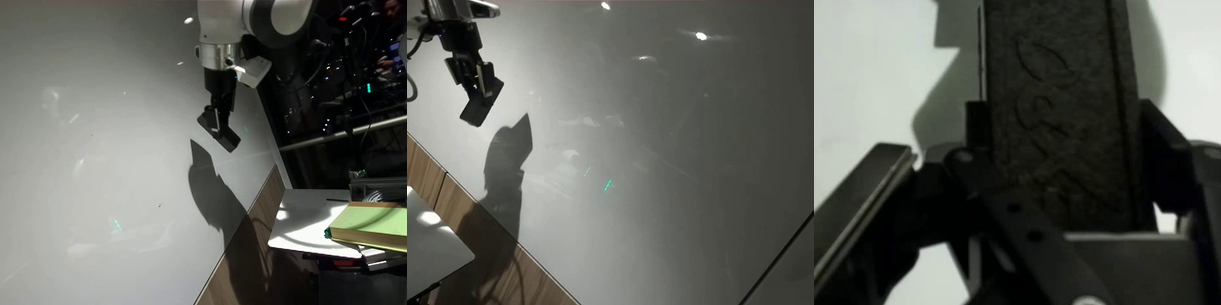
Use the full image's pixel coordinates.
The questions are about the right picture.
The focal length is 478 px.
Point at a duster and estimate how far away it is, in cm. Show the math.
Location: (1063, 22)
Edges: (988, 111), (1138, 92)
Span in pixels = √((1138 − 988)² + (111 − 92)²) = 151 px
Physical span ≈ 4.9 cm
Depth = focal length × physical span ÷ span in pixels = 478 × 4.9 ÷ 151 = 15.5 cm
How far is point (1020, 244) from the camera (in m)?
0.085
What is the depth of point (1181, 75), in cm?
35.0
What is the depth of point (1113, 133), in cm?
15.1
